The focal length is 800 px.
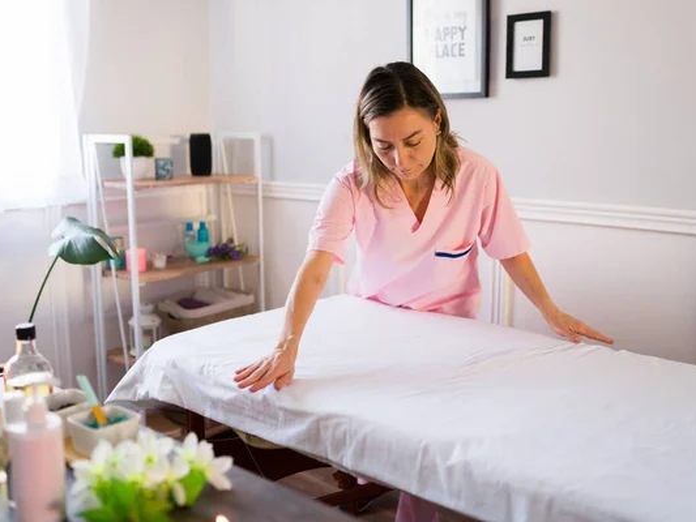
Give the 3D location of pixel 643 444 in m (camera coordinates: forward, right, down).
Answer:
(1.26, 0.46, 0.29)

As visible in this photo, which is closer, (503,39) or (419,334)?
(419,334)

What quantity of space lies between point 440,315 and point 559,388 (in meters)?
0.56

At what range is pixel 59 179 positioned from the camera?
2.77 m

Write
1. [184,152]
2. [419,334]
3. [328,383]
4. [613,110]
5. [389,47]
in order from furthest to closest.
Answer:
[184,152] → [389,47] → [613,110] → [419,334] → [328,383]

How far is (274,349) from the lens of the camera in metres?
1.65

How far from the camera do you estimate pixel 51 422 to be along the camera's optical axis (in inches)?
40.8

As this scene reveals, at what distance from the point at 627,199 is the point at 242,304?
155cm

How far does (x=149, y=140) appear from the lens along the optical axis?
3.12 meters

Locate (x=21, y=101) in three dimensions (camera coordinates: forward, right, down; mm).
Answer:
(2654, -1090, -534)

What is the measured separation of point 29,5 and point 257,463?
1.71 m

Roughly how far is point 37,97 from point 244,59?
2.88 feet

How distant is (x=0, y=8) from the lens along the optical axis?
256 cm

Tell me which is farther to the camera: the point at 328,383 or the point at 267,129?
the point at 267,129

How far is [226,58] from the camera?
3293 millimetres

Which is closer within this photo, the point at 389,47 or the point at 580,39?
the point at 580,39

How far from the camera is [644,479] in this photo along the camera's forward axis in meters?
1.14

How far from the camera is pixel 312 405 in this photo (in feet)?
4.89

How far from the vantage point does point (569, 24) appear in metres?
2.34

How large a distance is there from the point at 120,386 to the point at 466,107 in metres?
1.44

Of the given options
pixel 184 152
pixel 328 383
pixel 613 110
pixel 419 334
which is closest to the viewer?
pixel 328 383

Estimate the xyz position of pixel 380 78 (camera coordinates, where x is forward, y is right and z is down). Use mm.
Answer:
(1821, 75, -416)

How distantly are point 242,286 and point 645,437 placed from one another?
90.8 inches
